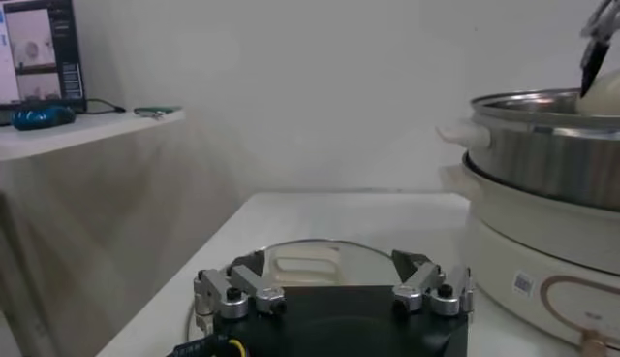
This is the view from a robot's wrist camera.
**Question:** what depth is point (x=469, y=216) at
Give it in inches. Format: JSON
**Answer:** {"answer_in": 15.6}

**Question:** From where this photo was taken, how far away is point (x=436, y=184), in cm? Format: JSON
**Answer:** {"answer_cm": 70.1}

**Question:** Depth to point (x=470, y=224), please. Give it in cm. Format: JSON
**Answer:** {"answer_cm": 39.2}

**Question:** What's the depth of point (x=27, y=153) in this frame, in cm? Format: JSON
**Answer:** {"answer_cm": 35.9}

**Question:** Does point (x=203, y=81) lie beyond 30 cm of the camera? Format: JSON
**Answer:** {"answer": true}

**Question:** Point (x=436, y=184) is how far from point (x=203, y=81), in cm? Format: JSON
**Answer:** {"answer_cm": 57.6}

